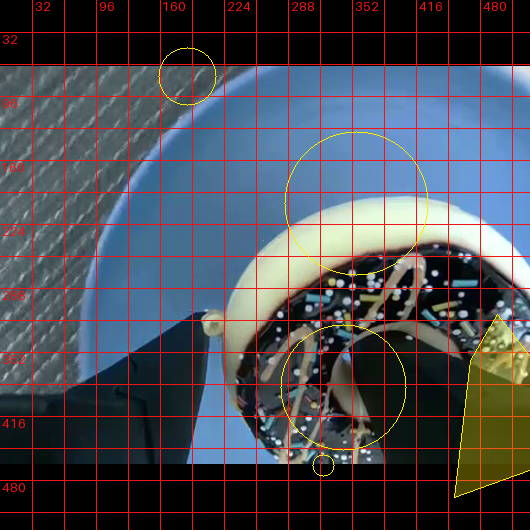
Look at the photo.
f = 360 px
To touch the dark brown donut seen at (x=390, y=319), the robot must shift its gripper 24mm to the right, 14mm up and 20mm back.
